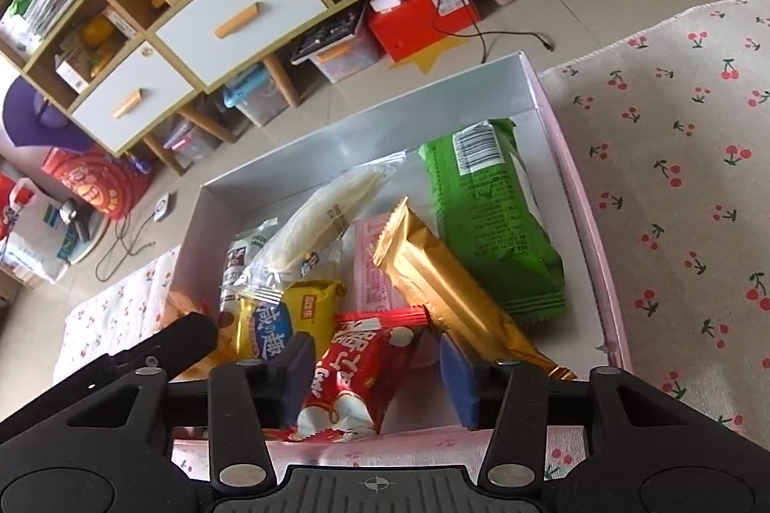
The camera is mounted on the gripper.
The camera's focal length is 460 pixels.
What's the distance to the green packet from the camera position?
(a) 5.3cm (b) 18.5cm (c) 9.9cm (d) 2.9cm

b

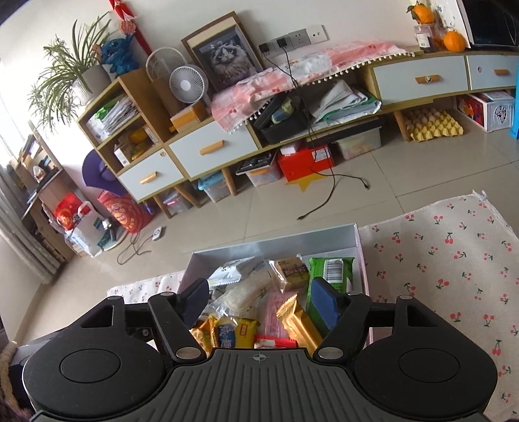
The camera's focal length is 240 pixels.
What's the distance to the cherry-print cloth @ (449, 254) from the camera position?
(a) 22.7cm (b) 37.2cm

a

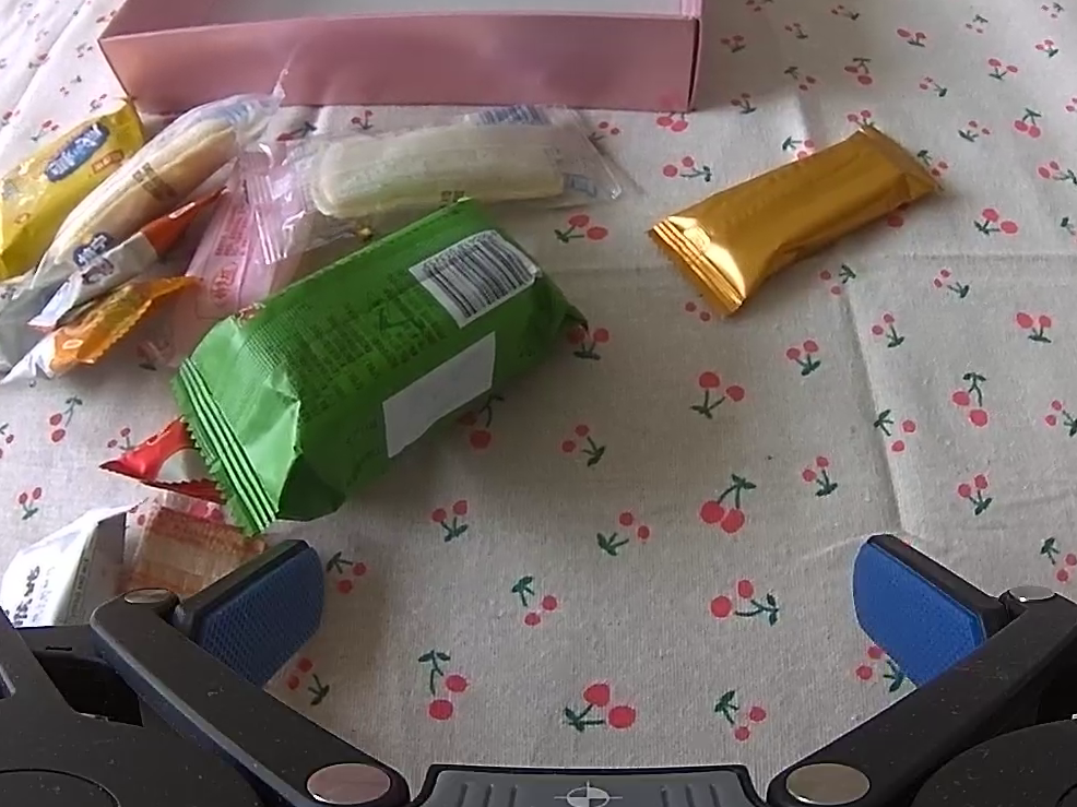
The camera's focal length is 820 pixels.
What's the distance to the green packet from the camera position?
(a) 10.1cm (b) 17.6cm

b

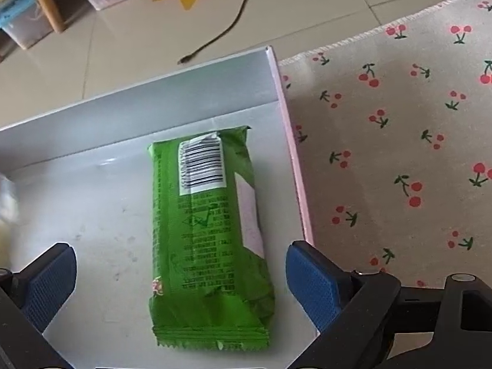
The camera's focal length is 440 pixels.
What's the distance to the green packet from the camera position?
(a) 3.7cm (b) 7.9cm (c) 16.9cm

c

